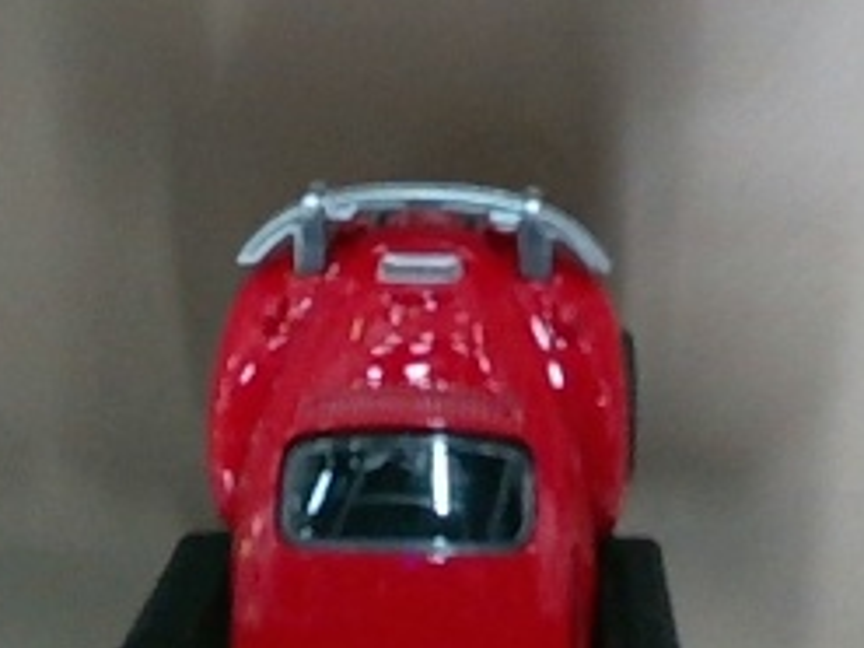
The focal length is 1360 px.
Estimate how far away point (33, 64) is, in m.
0.17
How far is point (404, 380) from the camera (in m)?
0.14
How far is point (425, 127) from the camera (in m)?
0.17
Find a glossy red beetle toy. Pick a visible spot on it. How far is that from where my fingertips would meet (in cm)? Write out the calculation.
Where the fingertips would meet: at (426, 621), depth ≈ 16.4 cm
Glossy red beetle toy: at (411, 576), depth ≈ 13.2 cm
Ahead = object depth - fingertip depth = 13.2 - 16.4 = -3.2 cm
Right of the fingertips ≈ 0.1 cm
Down from the fingertips ≈ -1.6 cm
Distance = √(ahead² + right² + down²) = √((-3.2)² + 0.1² + (-1.6)²) = 3.6 cm
